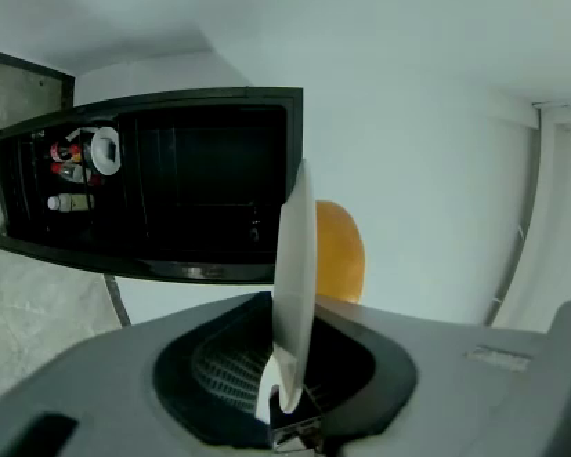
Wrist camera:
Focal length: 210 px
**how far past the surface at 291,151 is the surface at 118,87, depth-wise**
17 centimetres

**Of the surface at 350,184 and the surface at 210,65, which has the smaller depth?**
The surface at 210,65

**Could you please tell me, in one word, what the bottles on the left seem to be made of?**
Plastic

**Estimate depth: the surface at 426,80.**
63 centimetres

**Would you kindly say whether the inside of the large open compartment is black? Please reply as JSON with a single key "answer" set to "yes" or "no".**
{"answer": "yes"}

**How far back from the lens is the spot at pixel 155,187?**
61 centimetres

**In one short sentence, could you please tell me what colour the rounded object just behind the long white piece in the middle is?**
The rounded object is orange.

